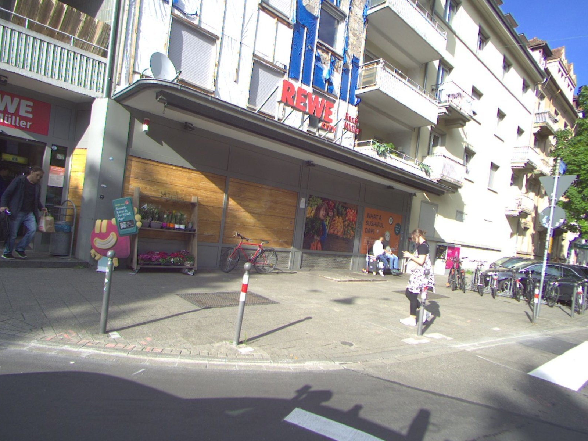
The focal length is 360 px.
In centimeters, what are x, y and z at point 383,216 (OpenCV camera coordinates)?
(362, -16, 1484)

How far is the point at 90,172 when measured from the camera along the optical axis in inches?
301

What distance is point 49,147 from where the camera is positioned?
7827 mm

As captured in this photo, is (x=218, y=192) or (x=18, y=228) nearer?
(x=18, y=228)

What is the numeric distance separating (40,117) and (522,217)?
28188 mm

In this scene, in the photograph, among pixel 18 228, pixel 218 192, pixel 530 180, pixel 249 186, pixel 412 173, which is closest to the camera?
pixel 18 228

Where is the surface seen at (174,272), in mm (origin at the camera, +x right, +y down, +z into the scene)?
(-2785, 1176, 8352)

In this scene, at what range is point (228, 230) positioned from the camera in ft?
32.3

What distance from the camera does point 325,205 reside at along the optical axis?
1248 centimetres

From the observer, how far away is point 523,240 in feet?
91.9

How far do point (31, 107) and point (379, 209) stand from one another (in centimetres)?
1155

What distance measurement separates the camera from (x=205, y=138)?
364 inches

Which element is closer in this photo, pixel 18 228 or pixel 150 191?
pixel 18 228

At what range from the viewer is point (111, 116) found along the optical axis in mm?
7625

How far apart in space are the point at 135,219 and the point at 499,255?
2447cm

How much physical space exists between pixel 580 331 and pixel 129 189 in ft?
35.3

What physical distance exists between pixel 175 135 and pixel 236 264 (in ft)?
11.2

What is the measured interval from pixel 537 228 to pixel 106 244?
3356 centimetres

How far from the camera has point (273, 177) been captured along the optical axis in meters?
10.8

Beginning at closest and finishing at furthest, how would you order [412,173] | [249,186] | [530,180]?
[249,186] → [412,173] → [530,180]

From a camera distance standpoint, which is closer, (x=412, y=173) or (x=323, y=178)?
(x=323, y=178)

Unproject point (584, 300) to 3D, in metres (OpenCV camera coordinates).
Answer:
(9.06, 2.41, 11.50)

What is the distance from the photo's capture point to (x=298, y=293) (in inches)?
309
